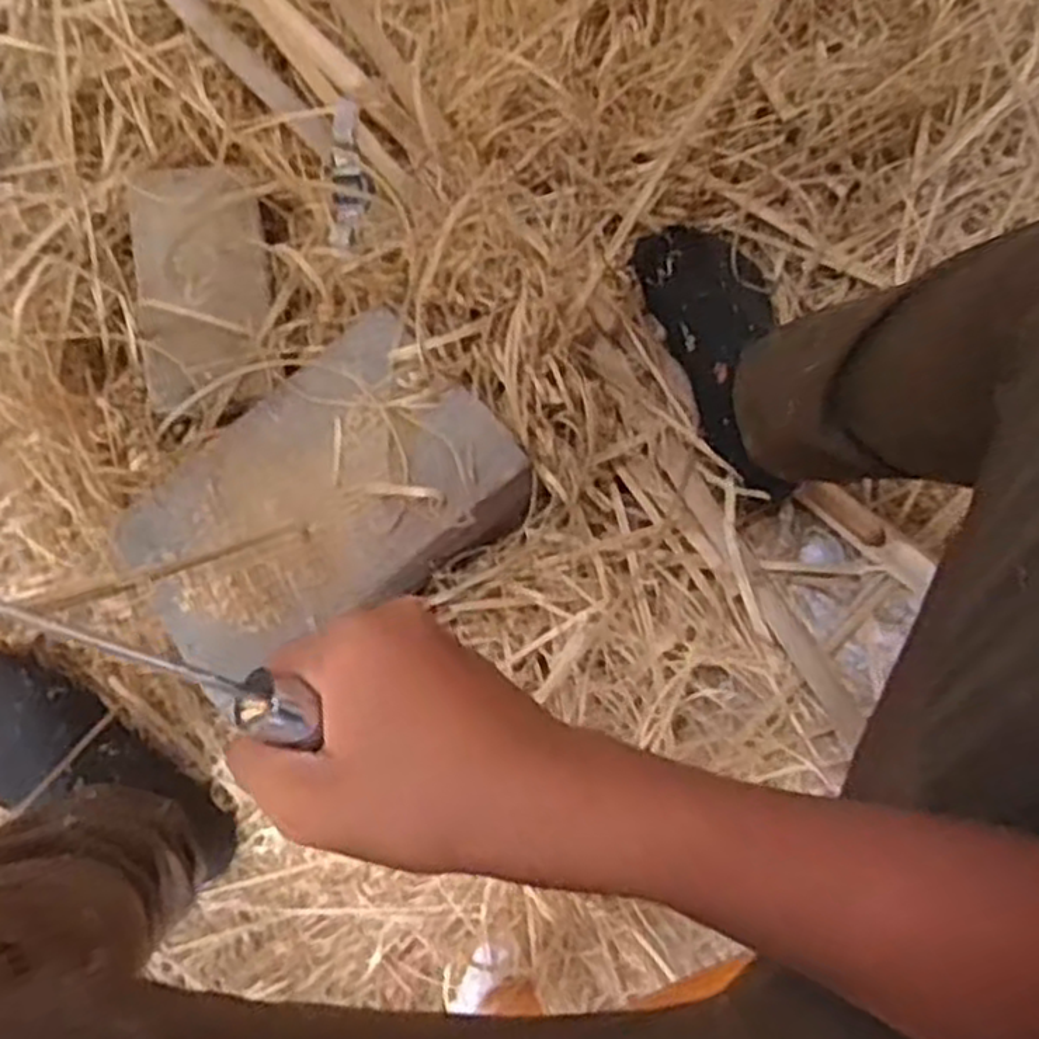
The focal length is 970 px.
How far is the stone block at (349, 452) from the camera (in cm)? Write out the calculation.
Opposite edges: (173, 646), (477, 397)
Actual size ≈ 29.0 cm
Apparent size = √((477 - 173)² + (646 - 397)²) = 393 px
Depth = focal length × actual size / apparent size = 970 × 29.0 / 393 = 71.6 cm
